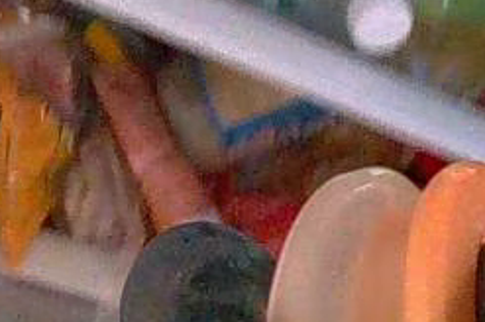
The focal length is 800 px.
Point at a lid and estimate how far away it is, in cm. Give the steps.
Position in the image: (381, 14)
Endpoints: (346, 18), (411, 18)
Apparent size = 411 − 346 = 65 px
Real size ≈ 3.1 cm
Depth = focal length × real size / apparent size = 800 × 3.1 / 65 = 38.2 cm
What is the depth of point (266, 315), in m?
0.078
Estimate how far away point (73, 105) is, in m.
0.479
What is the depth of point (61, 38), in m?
0.461
